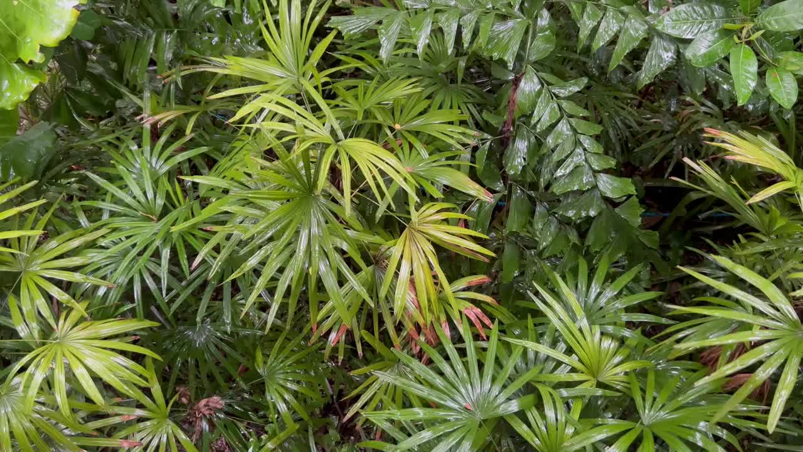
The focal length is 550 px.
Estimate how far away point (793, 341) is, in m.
1.010
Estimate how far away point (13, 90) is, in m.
1.301
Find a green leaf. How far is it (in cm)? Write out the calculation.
Location: (743, 71)
Endpoints: (743, 44), (743, 103)
Size in pixels = 103 - 44 = 59 px
Real size ≈ 12.0 cm
Distance = focal length × real size / size in pixels = 550 × 12.0 / 59 = 111.9 cm
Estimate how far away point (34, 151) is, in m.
1.513
